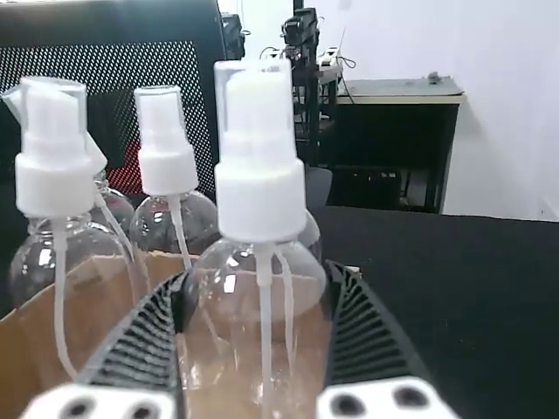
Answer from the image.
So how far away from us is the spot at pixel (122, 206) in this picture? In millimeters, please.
Its depth is about 178 mm.
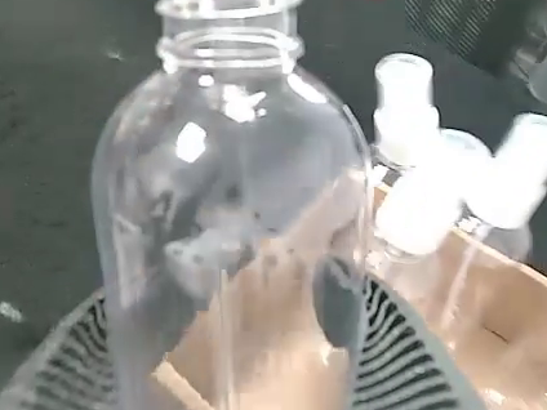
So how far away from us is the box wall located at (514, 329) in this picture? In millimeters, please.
Its depth is about 280 mm.
